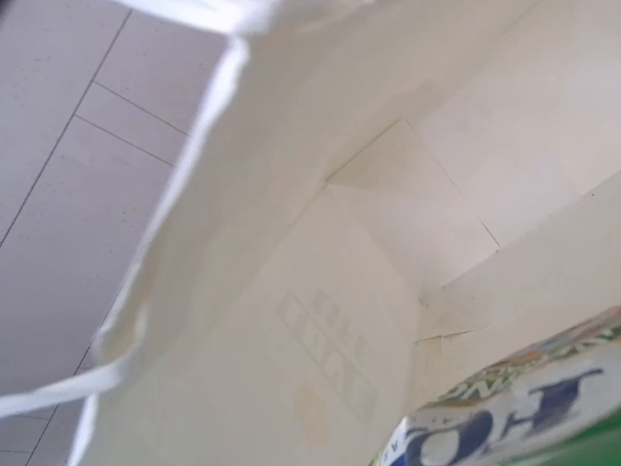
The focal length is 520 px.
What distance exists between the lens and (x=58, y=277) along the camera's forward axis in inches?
24.32

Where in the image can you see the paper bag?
[540, 96]

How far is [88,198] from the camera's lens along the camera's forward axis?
60.8cm

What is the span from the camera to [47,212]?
1.945 ft

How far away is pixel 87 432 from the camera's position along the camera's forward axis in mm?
128

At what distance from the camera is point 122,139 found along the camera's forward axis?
605 mm

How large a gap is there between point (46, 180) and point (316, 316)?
1.358 ft

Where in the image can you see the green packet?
(619, 407)

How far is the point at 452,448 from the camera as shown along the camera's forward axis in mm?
85

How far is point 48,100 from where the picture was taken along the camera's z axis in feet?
1.847

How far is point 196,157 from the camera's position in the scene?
0.079 meters

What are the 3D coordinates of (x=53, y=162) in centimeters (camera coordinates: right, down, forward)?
(-24.9, -6.9, 58.1)

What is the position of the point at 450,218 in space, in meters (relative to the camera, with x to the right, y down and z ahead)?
(0.096, -0.008, 0.339)
